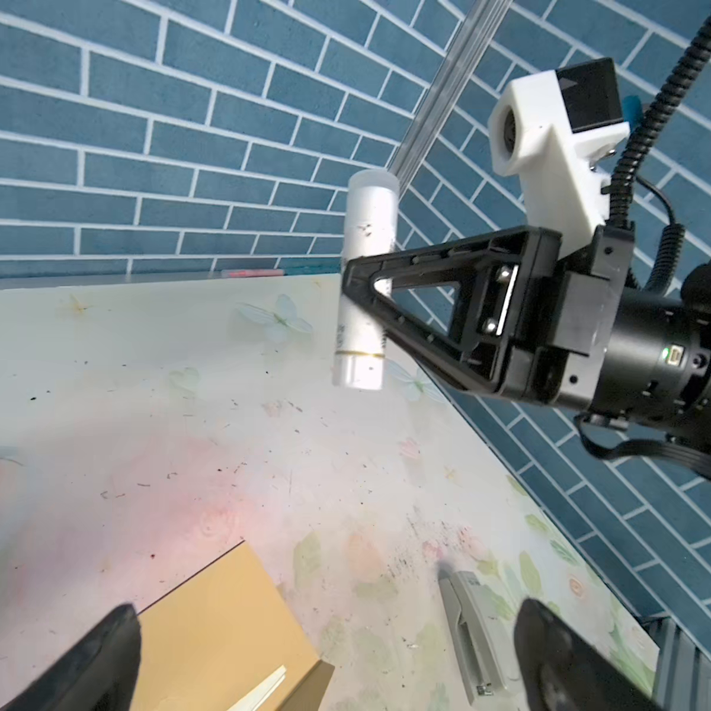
After a quarter turn to the left, which edge would the grey stapler at 470,634 be closer to, the top or bottom?

top

Taking x to grow rightward, would the offset dx = x_centre - x_object for the grey stapler at 470,634 be positive or negative?

negative

